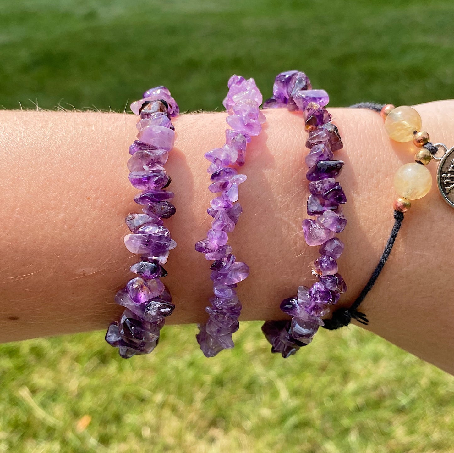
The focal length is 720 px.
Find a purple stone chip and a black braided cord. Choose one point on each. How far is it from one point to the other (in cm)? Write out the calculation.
Purple stone chip: pixel (148, 243), depth: about 16.9 cm
Black braided cord: pixel (399, 216), depth: about 17.8 cm
Gap in the image plane: about 6.1 cm
Depth gap = 17.8 - 16.9 = 0.9 cm
Straight-line distance = sqrt(gap in the image plane^2 + depth gap^2) = sqrt(6.1^2 + 0.9^2) = 6.2 cm
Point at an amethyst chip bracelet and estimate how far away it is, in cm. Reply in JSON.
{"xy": [316, 206], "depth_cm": 17.4}
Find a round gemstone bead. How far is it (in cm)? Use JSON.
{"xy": [412, 181], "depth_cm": 17.4}
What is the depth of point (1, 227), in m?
0.168
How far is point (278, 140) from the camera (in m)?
0.183
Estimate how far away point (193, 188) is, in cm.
17.7
